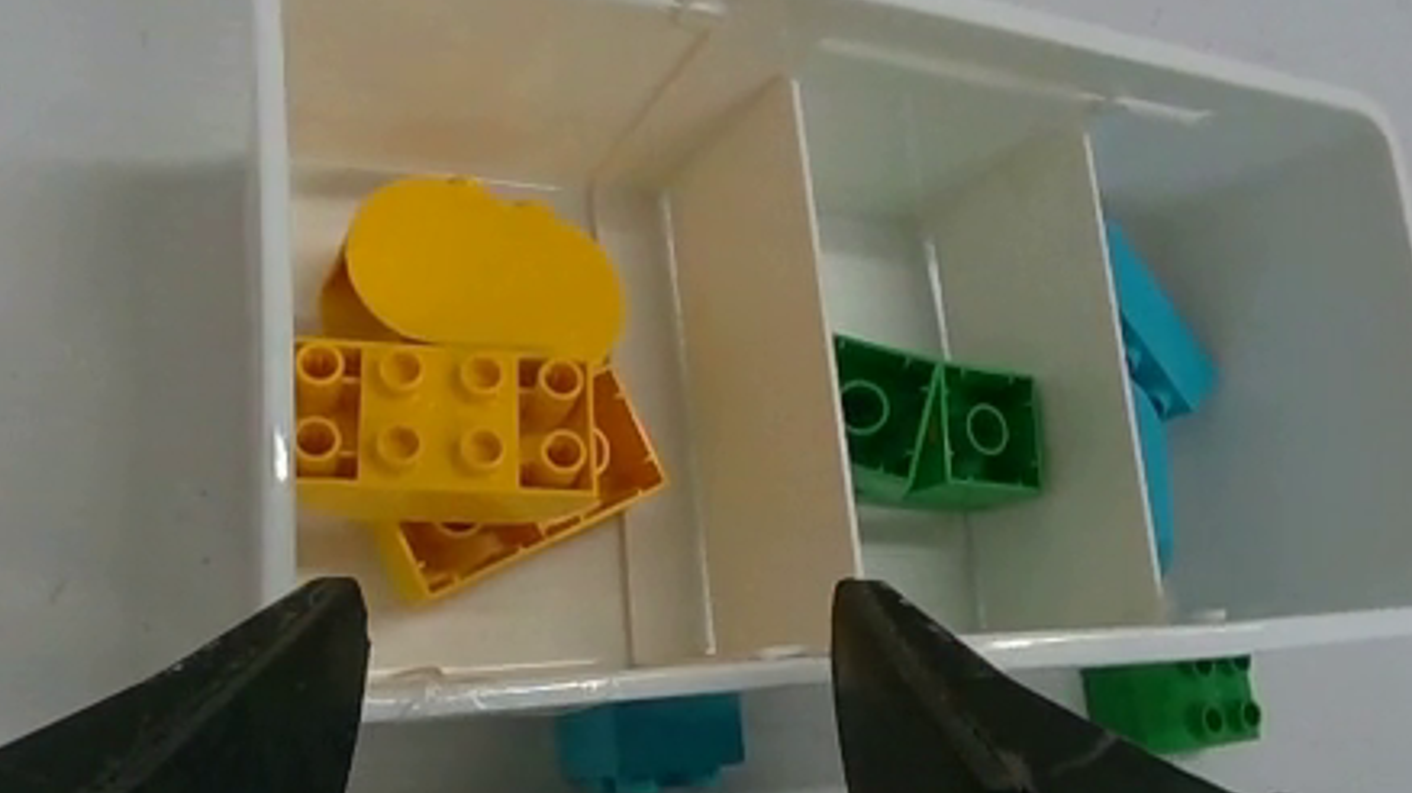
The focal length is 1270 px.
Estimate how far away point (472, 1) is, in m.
0.24
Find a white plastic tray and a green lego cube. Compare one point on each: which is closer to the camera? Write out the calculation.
White plastic tray: at (652, 95), depth ≈ 28.4 cm
Green lego cube: at (984, 443), depth ≈ 32.3 cm
Depths: 28.4 < 32.3
Answer: white plastic tray
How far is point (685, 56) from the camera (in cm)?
27.0
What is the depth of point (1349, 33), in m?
0.51
